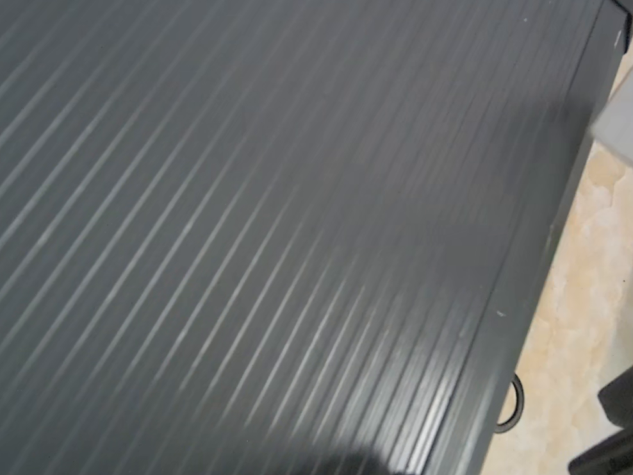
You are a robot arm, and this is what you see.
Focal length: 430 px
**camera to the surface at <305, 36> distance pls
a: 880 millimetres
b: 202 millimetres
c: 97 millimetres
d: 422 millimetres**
c

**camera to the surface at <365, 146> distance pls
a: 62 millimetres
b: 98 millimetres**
b

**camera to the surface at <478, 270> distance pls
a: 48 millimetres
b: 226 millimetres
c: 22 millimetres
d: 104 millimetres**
d

